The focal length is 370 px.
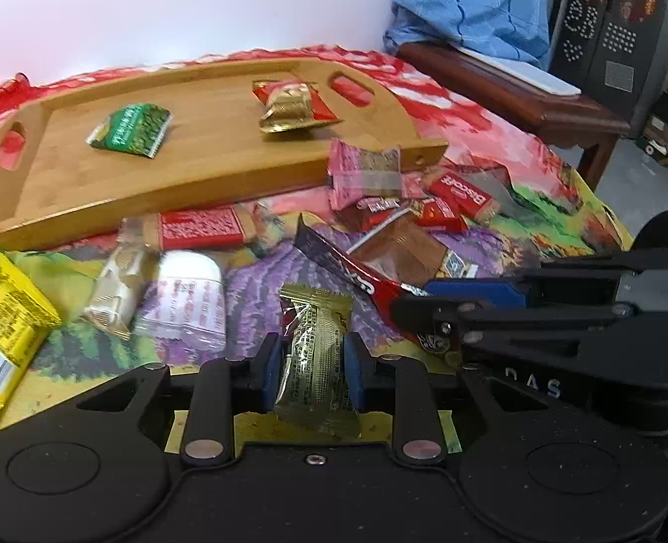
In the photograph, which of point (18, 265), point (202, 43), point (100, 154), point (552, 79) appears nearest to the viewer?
point (18, 265)

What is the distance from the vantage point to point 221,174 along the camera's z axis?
0.208m

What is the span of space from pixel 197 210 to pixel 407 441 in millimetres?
194

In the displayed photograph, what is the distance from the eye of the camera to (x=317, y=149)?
27.7cm

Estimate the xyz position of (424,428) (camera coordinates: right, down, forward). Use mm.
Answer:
(18, 32, 69)

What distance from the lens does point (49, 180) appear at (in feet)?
0.693

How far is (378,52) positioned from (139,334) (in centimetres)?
79.8

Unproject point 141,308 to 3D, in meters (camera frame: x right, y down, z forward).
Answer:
(-0.096, 0.019, 0.169)

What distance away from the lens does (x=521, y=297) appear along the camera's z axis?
0.525ft

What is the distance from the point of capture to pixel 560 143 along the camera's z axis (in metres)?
0.527

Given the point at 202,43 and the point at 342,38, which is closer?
the point at 202,43

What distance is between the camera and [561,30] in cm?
225.2

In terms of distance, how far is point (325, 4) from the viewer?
0.609m

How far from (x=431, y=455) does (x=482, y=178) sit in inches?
10.89

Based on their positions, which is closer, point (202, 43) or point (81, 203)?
point (81, 203)

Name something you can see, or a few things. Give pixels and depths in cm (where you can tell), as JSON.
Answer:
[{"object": "wooden tray", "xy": [84, 197]}, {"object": "gold packet", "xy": [315, 361], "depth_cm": 13.5}]

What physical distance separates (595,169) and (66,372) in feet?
3.276

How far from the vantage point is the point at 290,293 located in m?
0.155
